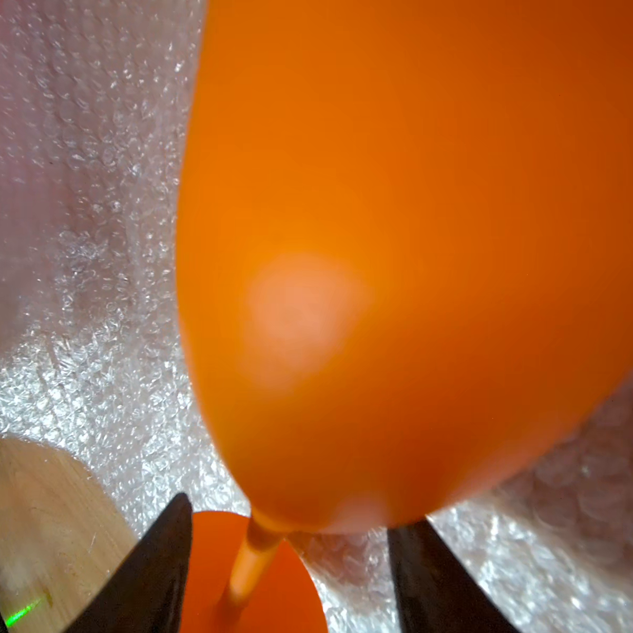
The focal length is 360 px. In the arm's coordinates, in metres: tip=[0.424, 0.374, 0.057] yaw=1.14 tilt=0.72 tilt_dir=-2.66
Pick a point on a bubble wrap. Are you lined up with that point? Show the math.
Bubble wrap: pixel (15, 106)
Where the gripper would land if lowered straight down: (295, 514)
Gap right in the image ≈ -0.196 m
Gap up in the image ≈ 0.153 m
Image right, in the arm's axes = (cos(yaw), sin(yaw)) = (cos(1.14), sin(1.14)) = (0.418, 0.909)
Image up, in the arm's axes = (-sin(yaw), cos(yaw)) = (-0.909, 0.418)
Move = gap right × image right + gap up × image up = -0.196 × (0.418, 0.909) + 0.153 × (-0.909, 0.418) = (-0.221, -0.114) m
Target = tip + move = (0.424, 0.374) + (-0.221, -0.114) = (0.203, 0.260) m
Length of the move = √((-0.221)² + (-0.114)²) = 0.249 m
Lined up (within 0.02 m)? 0.249 ≥ 0.02, so no
